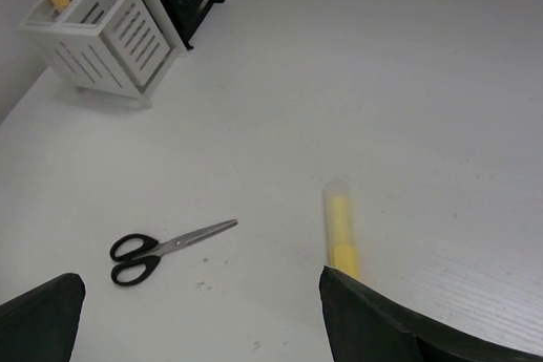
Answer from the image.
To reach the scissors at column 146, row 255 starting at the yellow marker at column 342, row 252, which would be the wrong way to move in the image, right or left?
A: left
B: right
B
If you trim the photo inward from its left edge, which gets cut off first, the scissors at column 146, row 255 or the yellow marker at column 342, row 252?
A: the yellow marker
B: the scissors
B
